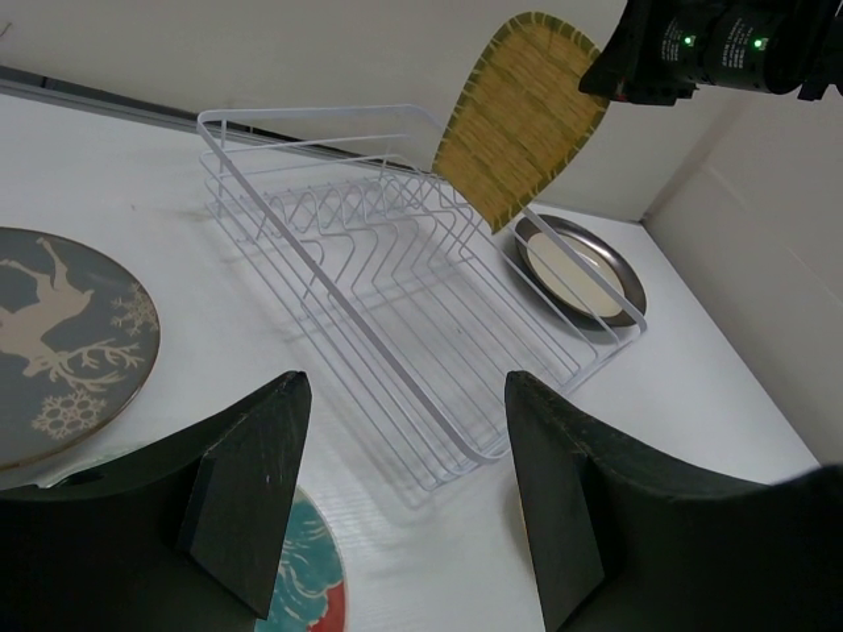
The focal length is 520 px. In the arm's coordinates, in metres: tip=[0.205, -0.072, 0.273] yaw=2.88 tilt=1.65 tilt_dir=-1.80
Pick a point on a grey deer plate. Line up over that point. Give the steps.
Grey deer plate: at (59, 344)
Spot straight below the gripper: (251, 621)
Gap right in the image ~ -0.181 m
Gap up in the image ~ 0.163 m
Image right, in the arm's axes = (cos(yaw), sin(yaw)) = (cos(2.88), sin(2.88)) = (-0.966, 0.259)
Image up, in the arm's axes = (-sin(yaw), cos(yaw)) = (-0.259, -0.966)
Move = gap right * image right + gap up * image up = -0.181 * (-0.966, 0.259) + 0.163 * (-0.259, -0.966) = (0.133, -0.204) m
Goal = tip + move = (0.205, -0.072) + (0.133, -0.204) = (0.338, -0.276) m
Length of the move = sqrt(0.133**2 + (-0.204)**2) = 0.244 m
Lined up before the move (within 0.02 m)? 0.244 >= 0.02, so no
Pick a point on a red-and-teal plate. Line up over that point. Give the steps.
Red-and-teal plate: at (310, 581)
Spot straight below the gripper: (251, 621)
Gap right in the image ~ 0.031 m
Gap up in the image ~ 0.025 m
Image right, in the arm's axes = (cos(yaw), sin(yaw)) = (cos(2.88), sin(2.88)) = (-0.966, 0.259)
Image up, in the arm's axes = (-sin(yaw), cos(yaw)) = (-0.259, -0.966)
Move = gap right * image right + gap up * image up = 0.031 * (-0.966, 0.259) + 0.025 * (-0.259, -0.966) = (-0.036, -0.016) m
Goal = tip + move = (0.205, -0.072) + (-0.036, -0.016) = (0.169, -0.088) m
Length of the move = sqrt((-0.036)**2 + (-0.016)**2) = 0.039 m
Lined up before the move (within 0.02 m)? 0.039 >= 0.02, so no
